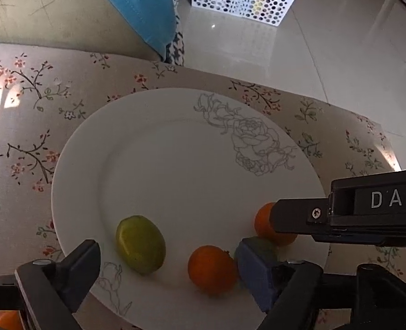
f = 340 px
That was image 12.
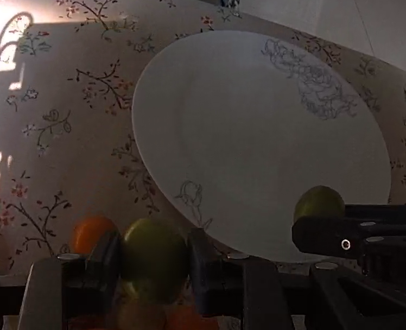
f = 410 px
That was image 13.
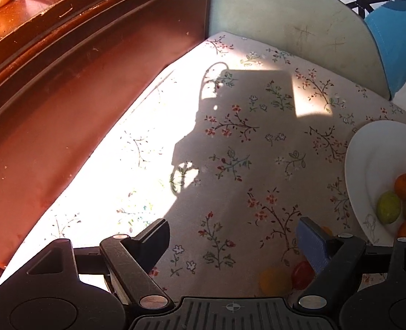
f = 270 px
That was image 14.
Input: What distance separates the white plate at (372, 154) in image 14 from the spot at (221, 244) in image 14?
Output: 208mm
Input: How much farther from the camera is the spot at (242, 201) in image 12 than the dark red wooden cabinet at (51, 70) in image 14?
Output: 67mm
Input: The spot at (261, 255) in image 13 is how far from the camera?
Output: 234mm
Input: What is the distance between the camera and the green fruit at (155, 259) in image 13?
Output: 136mm
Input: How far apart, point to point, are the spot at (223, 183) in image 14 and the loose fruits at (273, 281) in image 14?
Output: 109mm
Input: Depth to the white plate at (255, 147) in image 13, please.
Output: 292mm
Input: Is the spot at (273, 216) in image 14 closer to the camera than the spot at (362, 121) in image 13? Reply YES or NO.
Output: YES
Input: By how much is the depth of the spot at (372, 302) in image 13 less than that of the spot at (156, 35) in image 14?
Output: 213mm
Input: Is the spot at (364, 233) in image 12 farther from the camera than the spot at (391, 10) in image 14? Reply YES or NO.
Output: NO
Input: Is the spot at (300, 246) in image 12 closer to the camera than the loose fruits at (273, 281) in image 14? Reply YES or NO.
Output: NO
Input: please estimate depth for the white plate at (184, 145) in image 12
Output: 272mm
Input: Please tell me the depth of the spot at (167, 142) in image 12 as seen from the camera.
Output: 269mm
